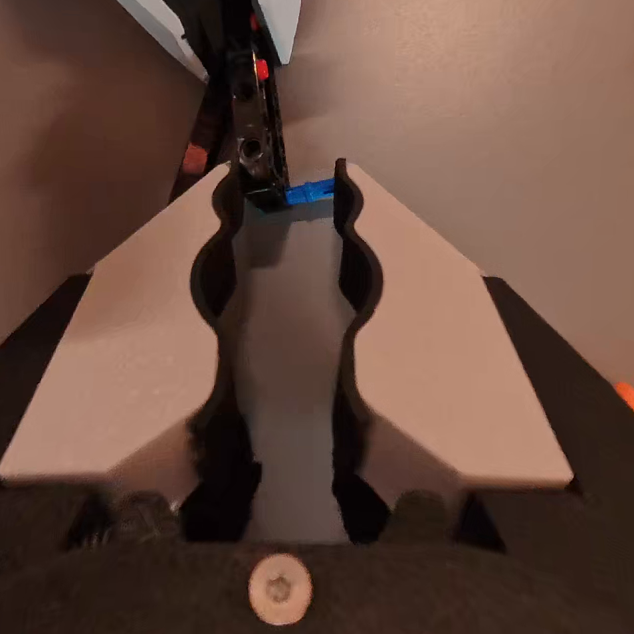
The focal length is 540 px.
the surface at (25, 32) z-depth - 170 mm
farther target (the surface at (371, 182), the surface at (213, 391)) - the surface at (371, 182)
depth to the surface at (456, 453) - 71 mm
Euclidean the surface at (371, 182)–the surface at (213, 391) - 64 mm
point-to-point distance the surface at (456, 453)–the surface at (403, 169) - 102 mm
